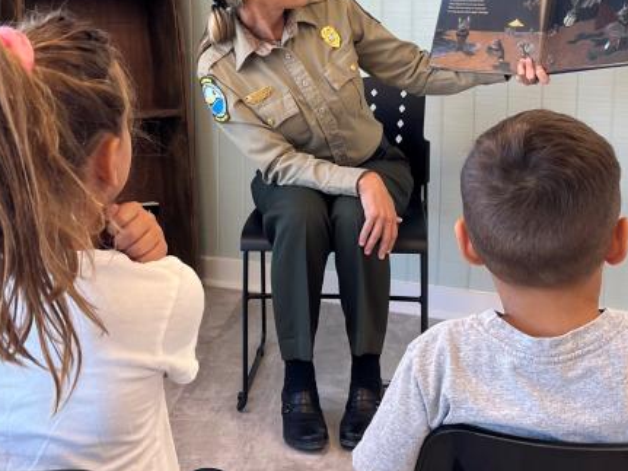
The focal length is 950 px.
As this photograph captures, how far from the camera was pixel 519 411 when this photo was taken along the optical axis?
0.91 metres

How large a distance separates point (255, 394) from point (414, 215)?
63cm

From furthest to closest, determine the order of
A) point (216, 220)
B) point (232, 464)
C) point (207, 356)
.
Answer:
1. point (216, 220)
2. point (207, 356)
3. point (232, 464)

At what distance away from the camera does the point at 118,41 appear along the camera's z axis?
312 cm

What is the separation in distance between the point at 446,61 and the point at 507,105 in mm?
544

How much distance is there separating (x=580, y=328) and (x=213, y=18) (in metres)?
1.62

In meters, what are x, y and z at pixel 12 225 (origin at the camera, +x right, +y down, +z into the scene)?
(-0.28, -0.01, 0.90)

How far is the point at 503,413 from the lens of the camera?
3.01 feet

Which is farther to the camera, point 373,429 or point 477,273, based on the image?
point 477,273

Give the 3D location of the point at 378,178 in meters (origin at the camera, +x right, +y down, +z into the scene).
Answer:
(0.15, -0.13, 2.23)

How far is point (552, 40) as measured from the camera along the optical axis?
2.27m

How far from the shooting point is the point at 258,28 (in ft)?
7.76

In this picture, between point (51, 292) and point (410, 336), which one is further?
point (410, 336)

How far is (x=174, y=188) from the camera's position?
322 cm

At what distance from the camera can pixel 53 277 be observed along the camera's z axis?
3.03 feet

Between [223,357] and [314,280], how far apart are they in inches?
24.1

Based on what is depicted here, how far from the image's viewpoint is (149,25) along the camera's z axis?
3.16 meters

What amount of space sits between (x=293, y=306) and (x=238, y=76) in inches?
22.9

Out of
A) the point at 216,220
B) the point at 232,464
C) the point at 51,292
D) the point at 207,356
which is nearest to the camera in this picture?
the point at 51,292

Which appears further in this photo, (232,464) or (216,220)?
(216,220)

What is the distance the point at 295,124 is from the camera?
237cm

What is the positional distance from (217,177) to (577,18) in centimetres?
144

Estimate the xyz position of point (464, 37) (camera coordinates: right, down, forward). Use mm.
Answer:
(377, -498, 2374)
